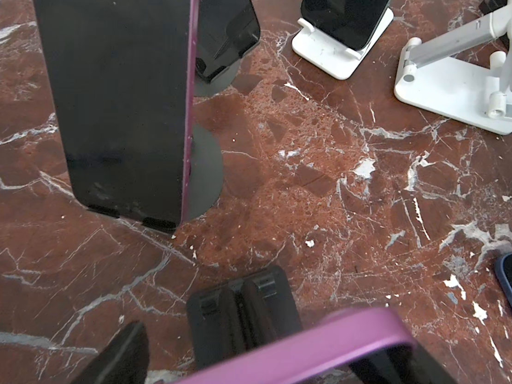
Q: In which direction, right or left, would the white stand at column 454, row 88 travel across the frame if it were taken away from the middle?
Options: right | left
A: right
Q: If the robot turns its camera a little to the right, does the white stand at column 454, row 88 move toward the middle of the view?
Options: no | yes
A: yes
